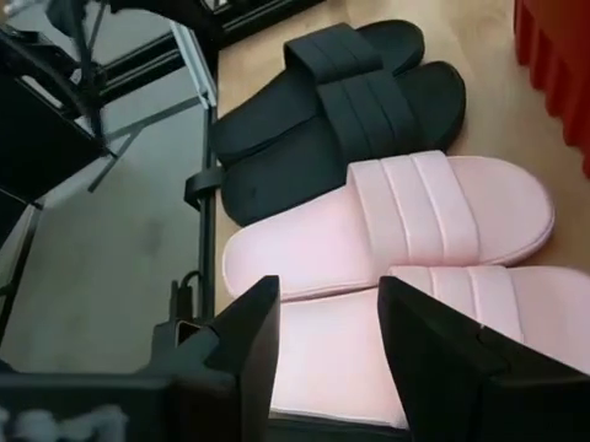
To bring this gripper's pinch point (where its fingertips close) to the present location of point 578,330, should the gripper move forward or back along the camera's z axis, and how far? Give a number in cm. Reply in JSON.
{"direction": "forward", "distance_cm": 11.0}

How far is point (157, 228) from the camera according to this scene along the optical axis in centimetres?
167.9

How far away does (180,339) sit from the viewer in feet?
1.019

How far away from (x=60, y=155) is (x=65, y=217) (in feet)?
1.053

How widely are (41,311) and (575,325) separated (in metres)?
2.005

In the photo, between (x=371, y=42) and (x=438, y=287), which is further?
(x=371, y=42)

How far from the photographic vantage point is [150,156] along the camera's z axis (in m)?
1.962

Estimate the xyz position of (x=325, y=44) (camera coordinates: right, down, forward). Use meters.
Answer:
(0.029, -0.172, 0.388)

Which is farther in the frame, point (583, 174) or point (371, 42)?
point (371, 42)

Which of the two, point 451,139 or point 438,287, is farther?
point 451,139

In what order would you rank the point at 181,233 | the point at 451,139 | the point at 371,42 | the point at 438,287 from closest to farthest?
the point at 438,287 → the point at 451,139 → the point at 371,42 → the point at 181,233

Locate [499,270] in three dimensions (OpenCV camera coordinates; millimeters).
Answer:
(123, 30, 241)

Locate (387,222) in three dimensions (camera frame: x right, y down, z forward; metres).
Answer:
(0.062, 0.001, 0.268)

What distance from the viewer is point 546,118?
330mm

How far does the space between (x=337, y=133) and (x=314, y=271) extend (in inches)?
4.55

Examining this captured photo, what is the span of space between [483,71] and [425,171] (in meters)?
0.161

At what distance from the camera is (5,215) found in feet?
6.632

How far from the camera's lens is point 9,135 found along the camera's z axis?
5.923 feet

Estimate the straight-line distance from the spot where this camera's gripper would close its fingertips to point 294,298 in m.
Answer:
0.210

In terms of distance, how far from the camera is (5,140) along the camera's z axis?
71.45 inches

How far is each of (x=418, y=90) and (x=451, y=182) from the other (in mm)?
124

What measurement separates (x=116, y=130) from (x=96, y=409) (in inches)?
96.60

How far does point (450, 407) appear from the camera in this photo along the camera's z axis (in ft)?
0.220

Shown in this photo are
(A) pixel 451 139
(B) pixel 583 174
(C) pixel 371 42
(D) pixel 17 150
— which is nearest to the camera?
(B) pixel 583 174

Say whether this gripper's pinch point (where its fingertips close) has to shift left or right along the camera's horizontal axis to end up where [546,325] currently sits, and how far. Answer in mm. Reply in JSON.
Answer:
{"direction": "right", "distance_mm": 132}

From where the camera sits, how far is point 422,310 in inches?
3.20

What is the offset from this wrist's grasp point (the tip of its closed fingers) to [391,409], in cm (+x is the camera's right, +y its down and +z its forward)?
(5.0, 9.6, 13.2)
